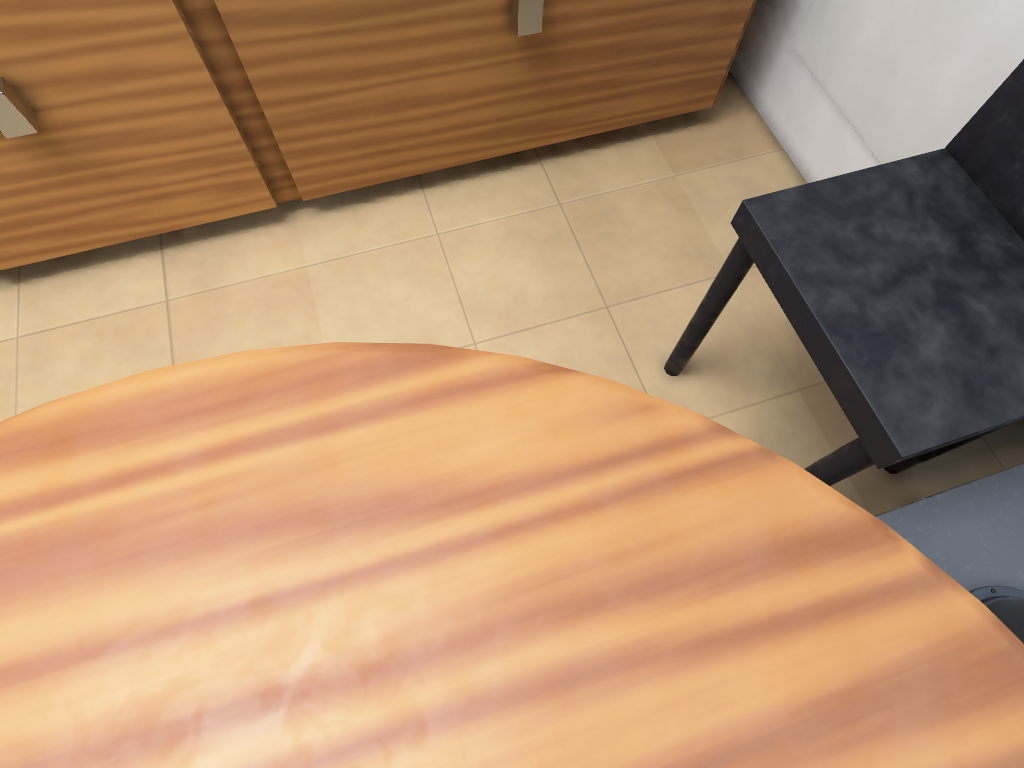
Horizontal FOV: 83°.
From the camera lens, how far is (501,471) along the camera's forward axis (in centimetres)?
40.2

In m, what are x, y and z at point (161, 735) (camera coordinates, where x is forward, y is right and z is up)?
(0.334, -0.202, -0.202)

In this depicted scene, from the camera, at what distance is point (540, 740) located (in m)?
0.336

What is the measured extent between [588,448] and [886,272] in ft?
2.002

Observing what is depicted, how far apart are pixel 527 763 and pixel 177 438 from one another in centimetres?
31.2

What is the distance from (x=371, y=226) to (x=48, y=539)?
1.158 meters

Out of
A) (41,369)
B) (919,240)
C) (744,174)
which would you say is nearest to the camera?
(919,240)

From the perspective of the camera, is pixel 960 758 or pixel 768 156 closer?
pixel 960 758

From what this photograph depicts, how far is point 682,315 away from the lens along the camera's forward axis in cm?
133.8

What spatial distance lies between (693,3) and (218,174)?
1070 millimetres

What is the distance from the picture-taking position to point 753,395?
1.258m

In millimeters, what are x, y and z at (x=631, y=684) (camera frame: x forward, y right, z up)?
(349, 72, -181)

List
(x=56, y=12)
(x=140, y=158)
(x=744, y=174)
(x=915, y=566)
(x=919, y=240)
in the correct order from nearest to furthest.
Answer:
(x=915, y=566), (x=919, y=240), (x=56, y=12), (x=140, y=158), (x=744, y=174)

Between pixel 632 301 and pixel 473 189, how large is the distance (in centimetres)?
50.4

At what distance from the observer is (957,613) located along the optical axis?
14.54 inches

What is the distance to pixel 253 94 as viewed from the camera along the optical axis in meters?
1.131

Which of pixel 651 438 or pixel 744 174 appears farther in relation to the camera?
pixel 744 174

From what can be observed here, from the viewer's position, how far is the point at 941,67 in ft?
3.568

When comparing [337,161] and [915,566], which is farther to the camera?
[337,161]

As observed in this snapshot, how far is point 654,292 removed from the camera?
1363 millimetres

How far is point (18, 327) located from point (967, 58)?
1.988 metres

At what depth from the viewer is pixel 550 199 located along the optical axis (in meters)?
1.472

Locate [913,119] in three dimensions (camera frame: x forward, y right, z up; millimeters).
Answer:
(1170, 811, 534)
